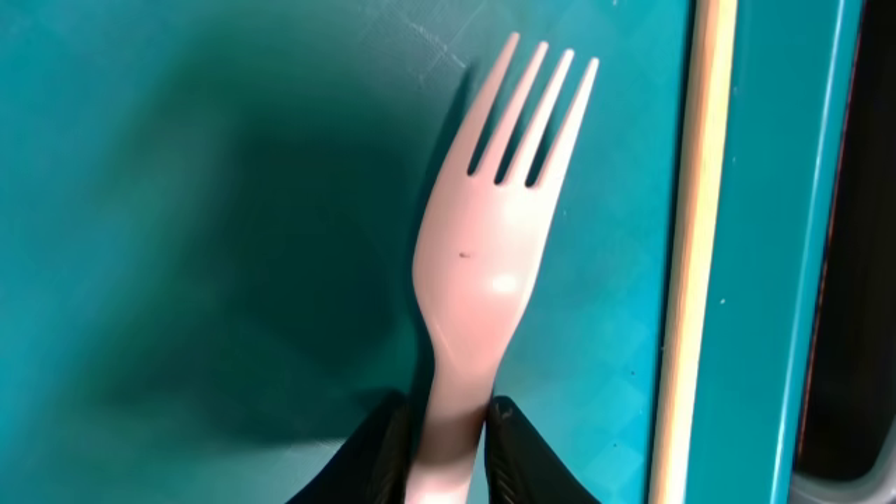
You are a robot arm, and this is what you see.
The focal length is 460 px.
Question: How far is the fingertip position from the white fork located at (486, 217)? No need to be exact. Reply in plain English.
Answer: Right now, the white fork located at (486, 217) is 4cm from the gripper tips.

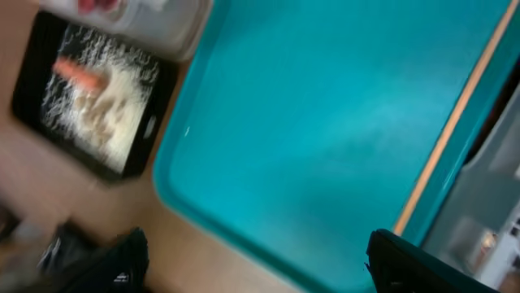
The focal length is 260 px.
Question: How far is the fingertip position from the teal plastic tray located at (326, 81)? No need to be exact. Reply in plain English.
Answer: Right now, the teal plastic tray located at (326, 81) is 23cm from the gripper tips.

